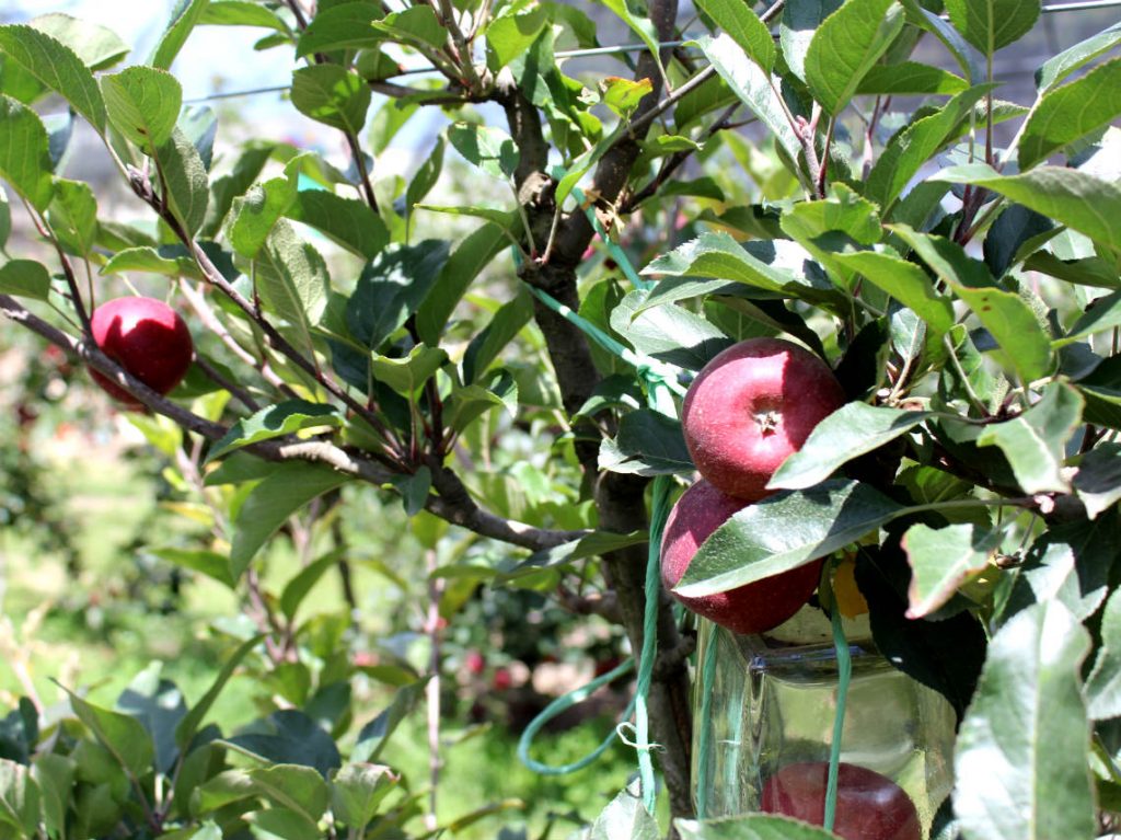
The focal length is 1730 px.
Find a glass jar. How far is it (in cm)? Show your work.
Position in the image: (800, 716)
Endpoints: (695, 703), (952, 733)
Size in pixels = sqrt((952 - 695)^2 + (733 - 703)^2) = 259 px
Real size ≈ 12.1 cm
Distance = focal length * real size / size in pixels = 1730 * 12.1 / 259 = 80.8 cm
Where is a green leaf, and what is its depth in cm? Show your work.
Position in the image: (786, 533)
Endpoints: (673, 590), (885, 496)
Size in pixels = sqrt((885 - 673)^2 + (590 - 496)^2) = 232 px
Real size ≈ 9.0 cm
Distance = focal length * real size / size in pixels = 1730 * 9.0 / 232 = 67.1 cm
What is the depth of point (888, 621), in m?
0.721
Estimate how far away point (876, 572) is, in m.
0.732
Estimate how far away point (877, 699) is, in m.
0.806
